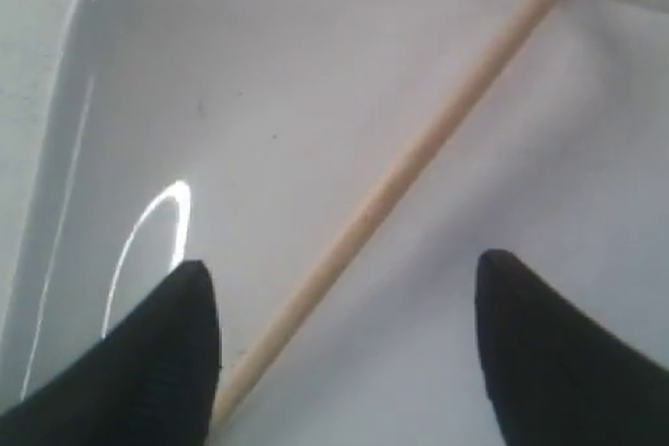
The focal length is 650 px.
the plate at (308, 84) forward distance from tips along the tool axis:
96 millimeters.
